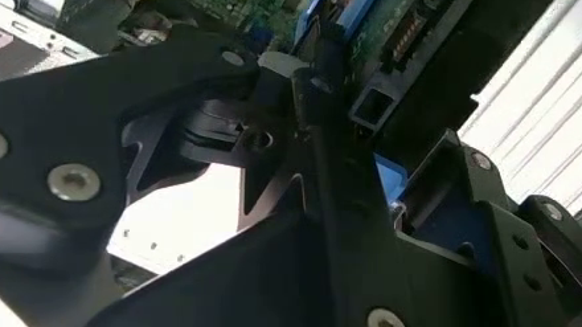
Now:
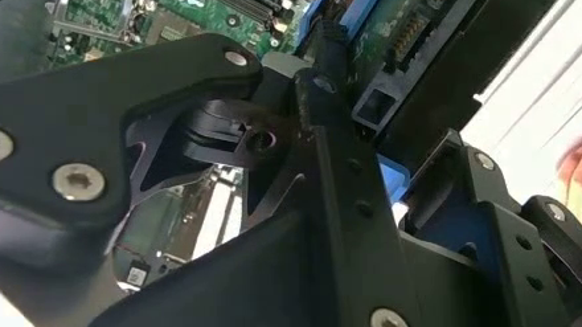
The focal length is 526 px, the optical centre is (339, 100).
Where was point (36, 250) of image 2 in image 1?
on the gripper
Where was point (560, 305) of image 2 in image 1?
on the gripper
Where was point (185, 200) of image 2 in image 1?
hidden
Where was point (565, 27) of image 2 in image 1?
out of view
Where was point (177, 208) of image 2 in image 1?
hidden
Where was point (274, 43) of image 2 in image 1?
out of view
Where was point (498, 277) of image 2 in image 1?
on the gripper
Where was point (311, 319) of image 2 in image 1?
on the gripper
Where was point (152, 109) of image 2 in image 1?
on the gripper
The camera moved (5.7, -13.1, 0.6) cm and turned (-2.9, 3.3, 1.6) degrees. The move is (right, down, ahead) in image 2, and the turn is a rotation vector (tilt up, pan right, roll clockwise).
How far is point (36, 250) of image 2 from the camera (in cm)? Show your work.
Same point in image 1: it moves with the camera, so can't triangulate
Depth by eye ≈ 6.5 cm
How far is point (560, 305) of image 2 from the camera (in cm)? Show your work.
Same point in image 1: it moves with the camera, so can't triangulate
Depth by eye ≈ 8.5 cm
